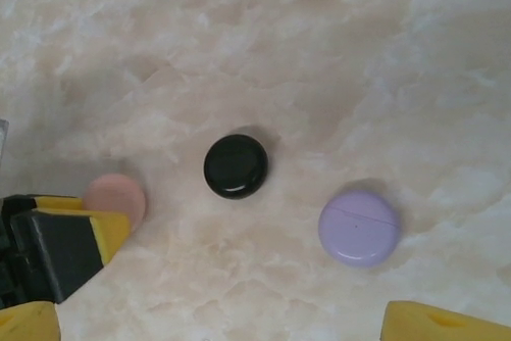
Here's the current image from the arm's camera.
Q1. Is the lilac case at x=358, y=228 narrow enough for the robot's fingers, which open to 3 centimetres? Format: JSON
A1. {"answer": false}

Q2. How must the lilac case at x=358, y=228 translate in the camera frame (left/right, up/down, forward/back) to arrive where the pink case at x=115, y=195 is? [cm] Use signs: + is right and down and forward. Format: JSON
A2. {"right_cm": -16.8, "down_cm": -1.6, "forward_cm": 6.7}

